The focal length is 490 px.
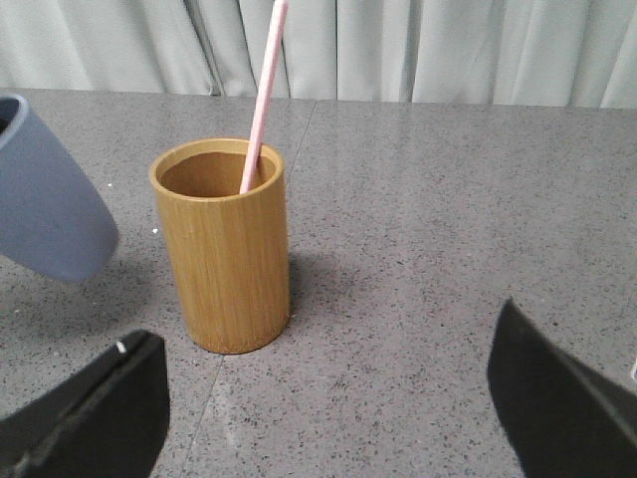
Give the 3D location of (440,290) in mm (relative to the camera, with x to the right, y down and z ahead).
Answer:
(101, 51, 397)

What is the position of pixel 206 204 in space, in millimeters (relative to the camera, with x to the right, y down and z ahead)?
(-61, -13, 274)

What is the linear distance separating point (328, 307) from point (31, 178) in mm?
220

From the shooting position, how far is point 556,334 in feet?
1.178

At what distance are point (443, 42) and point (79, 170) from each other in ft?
1.685

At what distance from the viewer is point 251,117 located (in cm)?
68.1

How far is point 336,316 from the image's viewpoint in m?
0.377

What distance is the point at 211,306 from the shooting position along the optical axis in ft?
1.054

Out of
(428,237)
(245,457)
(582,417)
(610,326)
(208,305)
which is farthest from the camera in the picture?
(428,237)

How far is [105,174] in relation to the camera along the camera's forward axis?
1.839 feet

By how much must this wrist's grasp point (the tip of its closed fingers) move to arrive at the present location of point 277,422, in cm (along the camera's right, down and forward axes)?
(-2.7, 8.9, 19.0)

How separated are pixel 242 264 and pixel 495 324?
0.197 meters

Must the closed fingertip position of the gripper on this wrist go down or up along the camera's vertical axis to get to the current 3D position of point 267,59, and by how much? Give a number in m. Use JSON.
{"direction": "up", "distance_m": 0.133}

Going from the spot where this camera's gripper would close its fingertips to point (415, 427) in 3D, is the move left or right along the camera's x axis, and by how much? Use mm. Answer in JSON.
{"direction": "right", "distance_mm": 58}

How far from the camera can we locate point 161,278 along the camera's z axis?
41.6 cm

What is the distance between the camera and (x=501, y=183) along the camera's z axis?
528mm

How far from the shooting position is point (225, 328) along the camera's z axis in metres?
0.331

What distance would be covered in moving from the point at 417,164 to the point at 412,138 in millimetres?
65

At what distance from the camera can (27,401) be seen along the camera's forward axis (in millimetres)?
322

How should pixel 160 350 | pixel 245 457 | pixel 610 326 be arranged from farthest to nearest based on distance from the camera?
pixel 610 326 > pixel 245 457 > pixel 160 350

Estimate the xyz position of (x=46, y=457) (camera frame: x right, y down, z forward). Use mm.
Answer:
(-38, 32, 70)

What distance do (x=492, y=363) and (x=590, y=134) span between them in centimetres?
60.4

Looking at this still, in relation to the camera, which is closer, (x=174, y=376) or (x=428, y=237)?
(x=174, y=376)

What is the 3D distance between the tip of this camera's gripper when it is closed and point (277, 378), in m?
0.228

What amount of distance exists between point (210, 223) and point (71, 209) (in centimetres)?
9.5

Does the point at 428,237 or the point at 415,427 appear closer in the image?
the point at 415,427

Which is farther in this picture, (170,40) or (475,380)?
(170,40)
